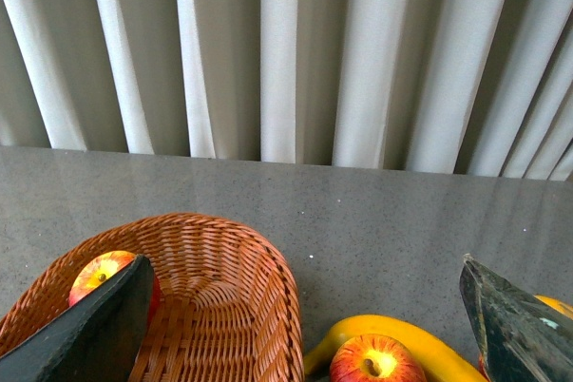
Q: Would a small move of the gripper to the camera's right take it farther from the basket apple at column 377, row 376?
(A) yes
(B) no
A: B
Q: One statement says the basket apple is right of the image centre; another says it is left. Which should be accepted, the second or the first?
(A) the first
(B) the second
A: A
